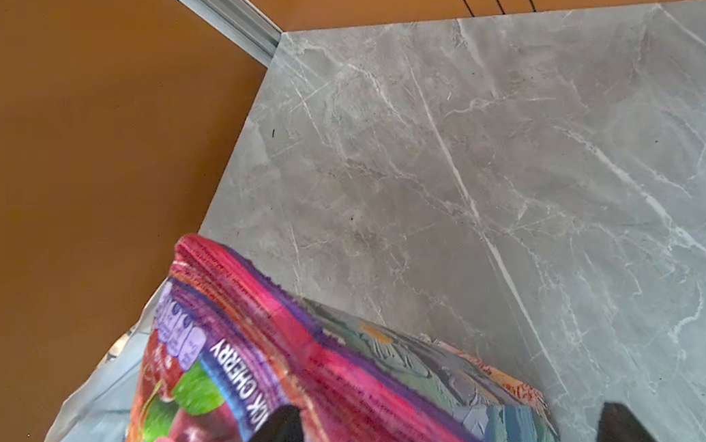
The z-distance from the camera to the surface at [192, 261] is 18.3 centimetres.
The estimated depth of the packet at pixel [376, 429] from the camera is 12.5 centimetres.
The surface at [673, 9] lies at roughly 34.1 centimetres from the camera.
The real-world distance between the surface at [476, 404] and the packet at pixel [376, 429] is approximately 10.1 centimetres.
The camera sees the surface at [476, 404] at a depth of 20.9 centimetres.
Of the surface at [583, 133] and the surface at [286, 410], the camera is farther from the surface at [583, 133].
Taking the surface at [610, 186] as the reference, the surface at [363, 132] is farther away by 19.4 centimetres.
